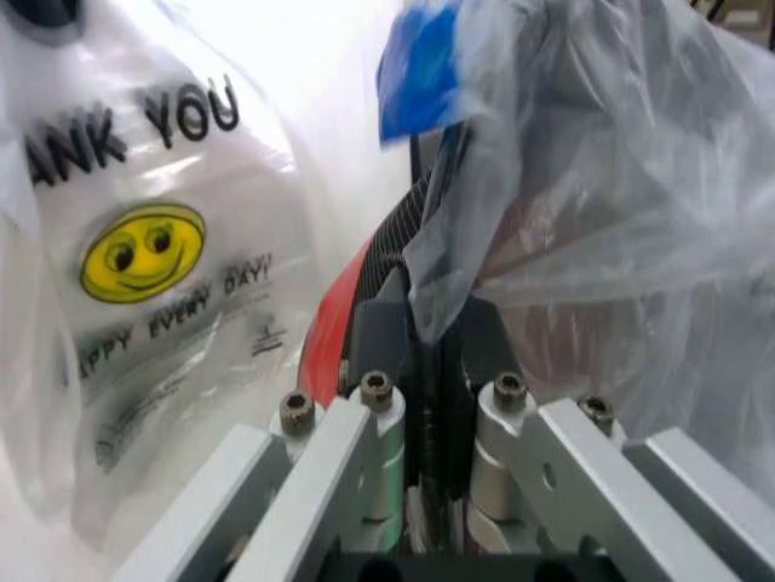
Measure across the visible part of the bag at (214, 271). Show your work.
Actual size ≈ 26.2 cm
Edges: (28, 271), (316, 271)
Apparent size = 316 - 28 = 288 px
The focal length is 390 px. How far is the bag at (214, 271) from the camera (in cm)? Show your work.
Distance from the camera = focal length * actual size / apparent size = 390 * 26.2 / 288 = 35.5 cm
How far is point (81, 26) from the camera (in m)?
0.321
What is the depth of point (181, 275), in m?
0.402
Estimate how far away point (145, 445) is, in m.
0.430
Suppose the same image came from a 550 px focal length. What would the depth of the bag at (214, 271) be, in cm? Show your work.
Distance from the camera = focal length * actual size / apparent size = 550 * 26.2 / 288 = 50.0 cm
